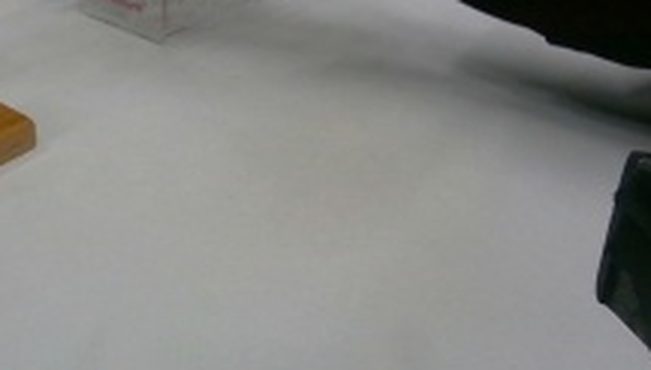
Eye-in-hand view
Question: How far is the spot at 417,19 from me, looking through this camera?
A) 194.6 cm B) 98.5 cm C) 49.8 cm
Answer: C

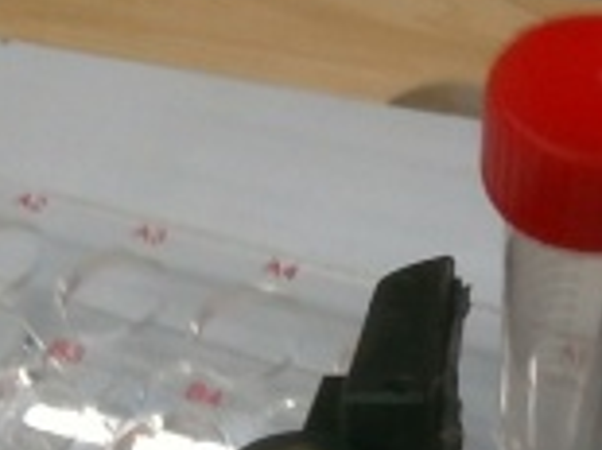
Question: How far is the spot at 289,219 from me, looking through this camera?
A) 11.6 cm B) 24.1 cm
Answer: B

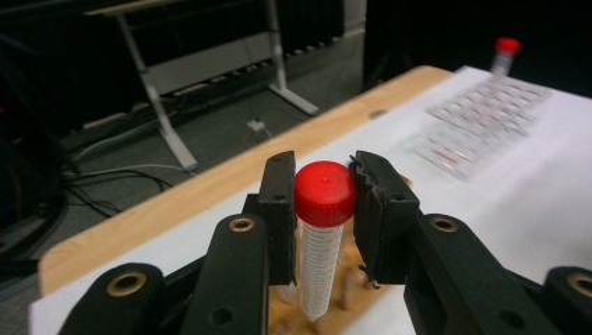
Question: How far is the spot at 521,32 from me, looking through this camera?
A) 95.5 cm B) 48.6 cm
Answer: A

